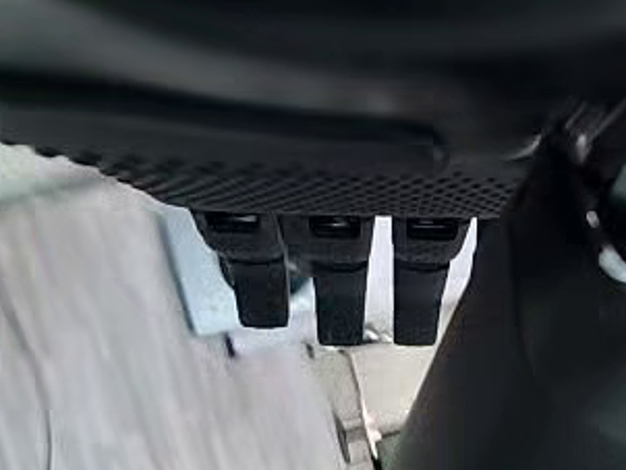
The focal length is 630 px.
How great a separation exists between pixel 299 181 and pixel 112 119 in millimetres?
20

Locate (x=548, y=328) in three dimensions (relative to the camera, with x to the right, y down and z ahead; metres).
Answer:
(0.023, 0.009, 0.060)

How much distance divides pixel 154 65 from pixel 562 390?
0.05 m

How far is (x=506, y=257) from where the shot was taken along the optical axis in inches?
2.54

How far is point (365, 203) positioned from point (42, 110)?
0.04 metres

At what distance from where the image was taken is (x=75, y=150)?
2.82 inches

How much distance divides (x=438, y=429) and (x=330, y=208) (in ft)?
0.11

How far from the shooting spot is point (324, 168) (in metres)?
0.07

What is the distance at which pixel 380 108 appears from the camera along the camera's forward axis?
0.06 m

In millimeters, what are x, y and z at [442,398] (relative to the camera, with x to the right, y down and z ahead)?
(15, 20, 73)

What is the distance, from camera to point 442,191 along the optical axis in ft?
0.25

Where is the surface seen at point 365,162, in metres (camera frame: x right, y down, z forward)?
(0.006, -0.008, 0.069)

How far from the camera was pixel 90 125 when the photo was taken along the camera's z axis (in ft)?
0.22

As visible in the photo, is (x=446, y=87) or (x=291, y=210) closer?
(x=446, y=87)

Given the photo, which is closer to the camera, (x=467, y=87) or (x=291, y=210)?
(x=467, y=87)

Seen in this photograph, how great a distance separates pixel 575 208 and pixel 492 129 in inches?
0.44

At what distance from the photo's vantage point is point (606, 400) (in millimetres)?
56

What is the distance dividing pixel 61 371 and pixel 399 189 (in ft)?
4.04

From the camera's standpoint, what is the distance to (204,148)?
6.9cm

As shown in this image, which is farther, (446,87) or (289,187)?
(289,187)

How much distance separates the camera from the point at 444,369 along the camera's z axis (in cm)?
7.3
